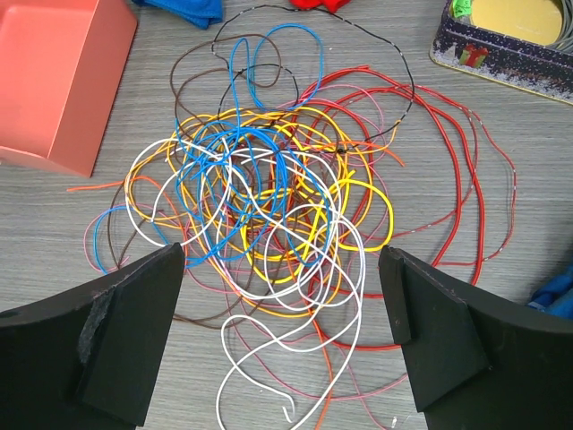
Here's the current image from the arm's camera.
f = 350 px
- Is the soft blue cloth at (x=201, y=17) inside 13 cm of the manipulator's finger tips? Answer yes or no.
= No.
